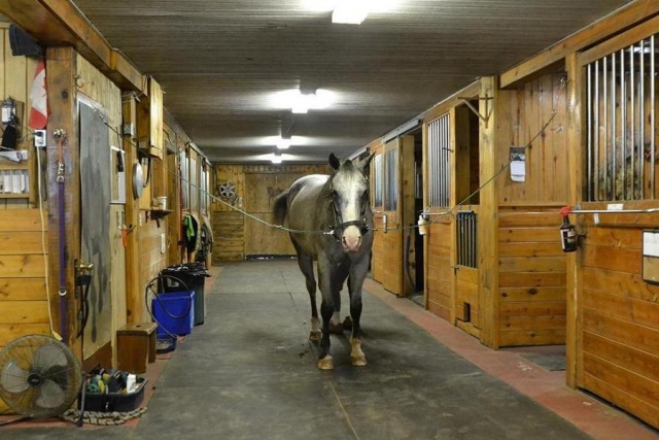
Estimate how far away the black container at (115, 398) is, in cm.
323.6
